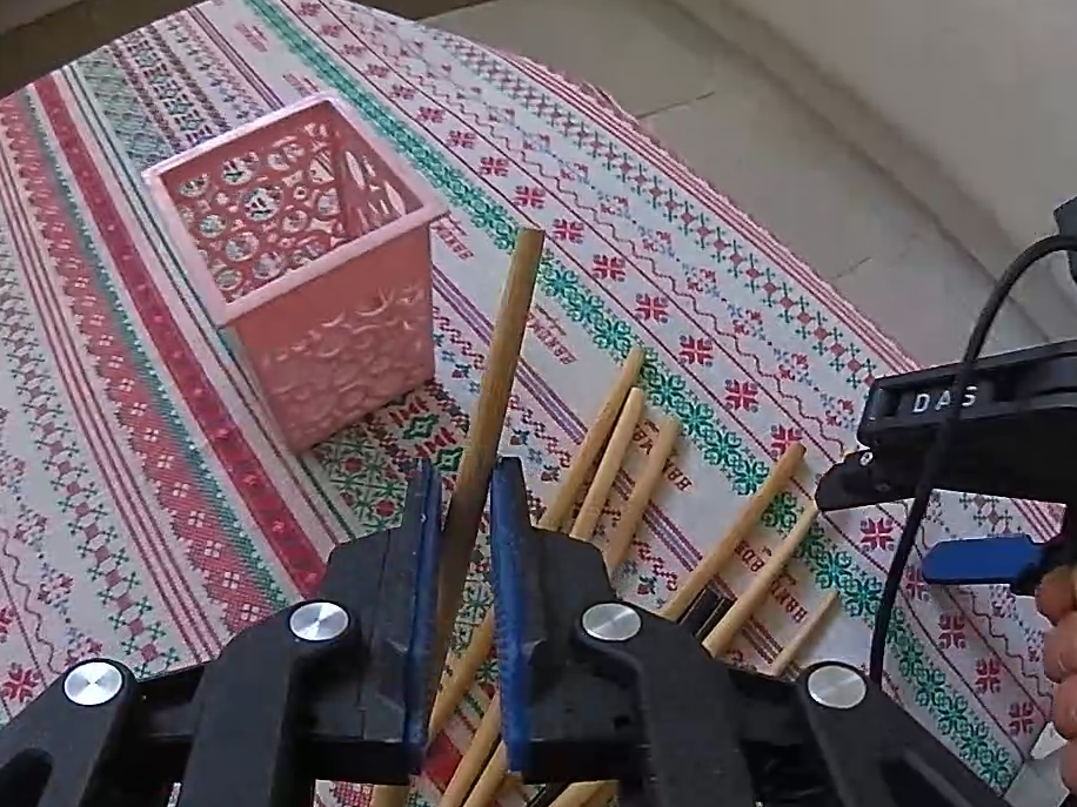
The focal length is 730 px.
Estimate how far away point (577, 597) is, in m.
0.086
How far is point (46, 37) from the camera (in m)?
0.922
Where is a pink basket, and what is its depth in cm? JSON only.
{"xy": [296, 223], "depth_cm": 27.1}
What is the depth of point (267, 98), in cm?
40.4
